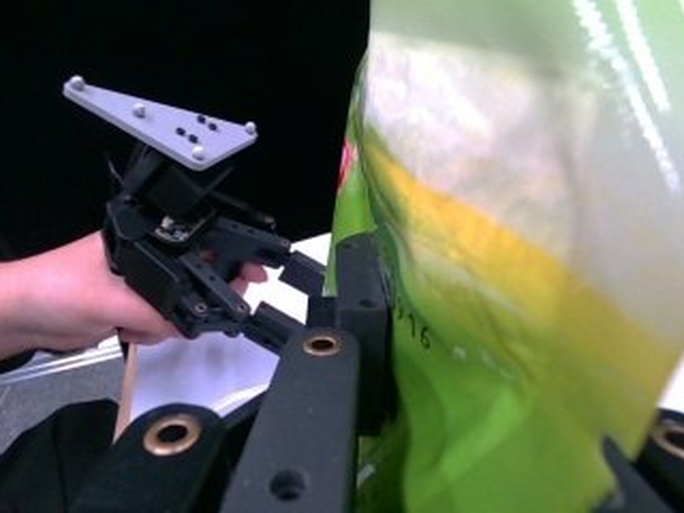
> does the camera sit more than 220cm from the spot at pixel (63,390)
No
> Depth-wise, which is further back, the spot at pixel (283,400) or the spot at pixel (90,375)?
spot at pixel (90,375)
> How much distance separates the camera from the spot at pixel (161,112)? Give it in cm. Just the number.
22.9
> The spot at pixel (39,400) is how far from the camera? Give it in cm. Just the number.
110.7
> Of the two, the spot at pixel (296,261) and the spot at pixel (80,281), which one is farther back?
spot at pixel (296,261)
